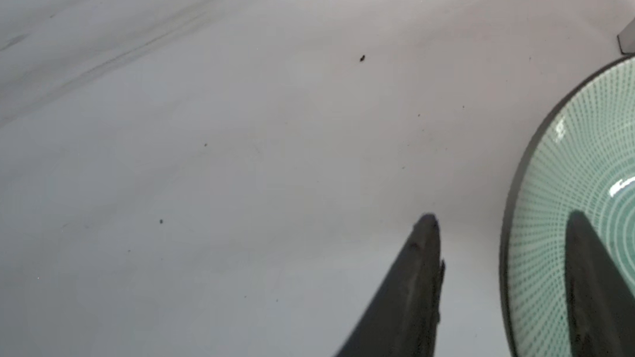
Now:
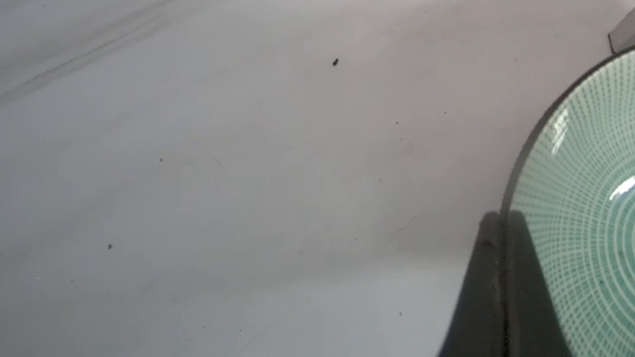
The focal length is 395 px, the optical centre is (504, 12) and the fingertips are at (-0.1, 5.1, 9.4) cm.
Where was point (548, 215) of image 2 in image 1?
[548, 201]
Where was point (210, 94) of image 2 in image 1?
[248, 86]
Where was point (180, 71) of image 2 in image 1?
[222, 64]
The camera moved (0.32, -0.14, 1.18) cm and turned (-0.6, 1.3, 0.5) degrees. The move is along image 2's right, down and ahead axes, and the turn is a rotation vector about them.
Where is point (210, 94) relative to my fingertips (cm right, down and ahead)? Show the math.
In image 1: (248, 86)
Lens distortion: small
Corrected for the turn = (248, 86) rotated by (0.6, -1.3, -0.5) degrees = (236, 85)
Parallax in x = 236 − 210 = 26 px
Pixels from centre = 236 − 504 = -268 px
Depth = (focal length × move right − pixels from centre × move ahead) / parallax = (395 × 0.32 − (-268) × 1.18) / 26 = (126.4 − (-316.24)) / 26 = 442.64 / 26 = 17.0 cm
Right of the camera ≈ -12.7 cm
Down from the camera ≈ 3.3 cm
From the fingertips = (right, down, depth) − fingertips = (-12.7, 3.3, 17.0) − (-0.1, 5.1, 9.4) = (-12.6, -1.8, 7.6) cm
Would closing now pinch that exact spot? no
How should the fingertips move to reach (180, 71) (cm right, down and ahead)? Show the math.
In image 1: (222, 64)
Lens distortion: small
Corrected for the turn = (222, 64) rotated by (0.6, -1.3, -0.5) degrees = (209, 63)
Parallax in x = 209 − 180 = 29 px
Pixels from centre = 209 − 504 = -295 px
Depth = (focal length × move right − pixels from centre × move ahead) / parallax = (395 × 0.32 − (-295) × 1.18) / 29 = (126.4 − (-348.1)) / 29 = 474.5 / 29 = 16.4 cm
Right of the camera = (x − centre x) × depth / focal length = (180 − 504) × 16.4 / 395 = -13.5 cm
Down from the camera = (y − centre y) × depth / focal length = (71 − 12) × 16.4 / 395 = 2.4 cm
From the fingertips = (right, down, depth) − fingertips = (-13.5, 2.4, 16.4) − (-0.1, 5.1, 9.4) = (-13.4, -2.7, 7.0) cm
Would closing now pinch that exact spot? no
